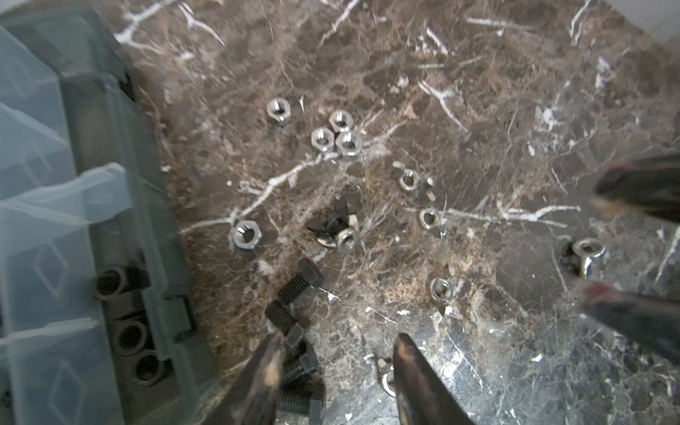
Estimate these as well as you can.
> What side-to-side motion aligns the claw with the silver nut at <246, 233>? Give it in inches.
left 3.0
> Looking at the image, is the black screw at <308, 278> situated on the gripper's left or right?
left
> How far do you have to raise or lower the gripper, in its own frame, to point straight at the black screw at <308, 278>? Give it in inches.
down 1.3
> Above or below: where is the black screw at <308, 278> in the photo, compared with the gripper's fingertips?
above
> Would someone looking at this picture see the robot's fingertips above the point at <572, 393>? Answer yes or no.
yes
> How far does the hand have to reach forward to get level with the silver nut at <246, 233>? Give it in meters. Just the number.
0.107
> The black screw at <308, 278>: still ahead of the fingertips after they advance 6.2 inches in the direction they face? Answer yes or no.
no
